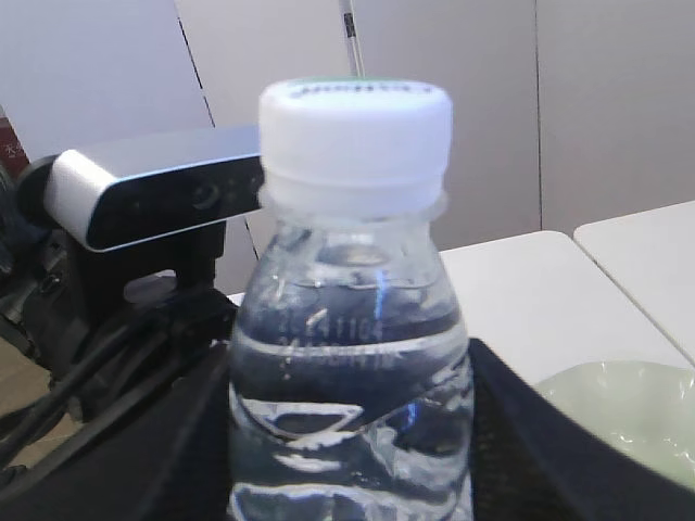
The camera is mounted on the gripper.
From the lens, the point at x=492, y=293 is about 69 centimeters away.
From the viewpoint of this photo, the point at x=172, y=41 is 120 centimeters away.
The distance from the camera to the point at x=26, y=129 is 125 centimeters.
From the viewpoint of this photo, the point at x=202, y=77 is 124 centimeters away.
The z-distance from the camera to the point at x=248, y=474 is 10 centimeters.
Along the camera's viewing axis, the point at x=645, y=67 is 112 centimeters out.
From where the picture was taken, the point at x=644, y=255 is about 70 centimeters away.
